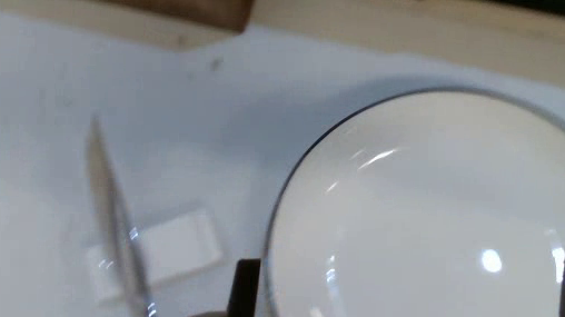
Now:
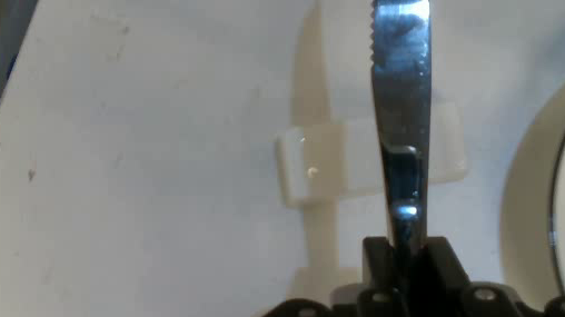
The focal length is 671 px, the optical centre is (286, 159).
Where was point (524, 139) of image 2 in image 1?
[261, 228]
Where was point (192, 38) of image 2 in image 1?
[16, 190]
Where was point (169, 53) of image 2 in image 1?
[0, 205]
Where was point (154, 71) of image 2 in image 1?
out of view
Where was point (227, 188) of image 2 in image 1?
[51, 301]
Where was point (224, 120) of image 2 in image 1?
[44, 249]
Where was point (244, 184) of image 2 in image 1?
[63, 296]
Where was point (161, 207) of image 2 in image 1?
out of view
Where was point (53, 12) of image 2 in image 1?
out of view
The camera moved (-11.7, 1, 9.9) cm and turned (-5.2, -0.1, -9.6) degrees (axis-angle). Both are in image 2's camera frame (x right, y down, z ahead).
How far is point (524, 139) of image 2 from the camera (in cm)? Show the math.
In image 1: (261, 228)
Lens distortion: small
Corrected for the turn = (261, 228) rotated by (5.2, 0.1, 9.6) degrees = (256, 162)
Disparity in x = 256 − 524 = -268 px
Pixels from centre = 256 − 286 = -30 px
Depth = (focal length × move right − pixels from centre × move ahead) ÷ disparity = (671 × (-11.7) − (-30) × 9.9) ÷ (-268) = (-7850.7 − (-297)) ÷ (-268) = -7553.7 ÷ (-268) = 28.2 cm
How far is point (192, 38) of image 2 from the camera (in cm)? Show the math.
In image 1: (16, 190)
Lens distortion: small
Corrected for the turn = (16, 190) rotated by (5.2, 0.1, 9.6) degrees = (20, 84)
Disparity in x = 20 − 192 = -172 px
Pixels from centre = 20 − 286 = -266 px
Depth = (focal length × move right − pixels from centre × move ahead) ÷ disparity = (671 × (-11.7) − (-266) × 9.9) ÷ (-172) = (-7850.7 − (-2633.4)) ÷ (-172) = -5217.3 ÷ (-172) = 30.3 cm
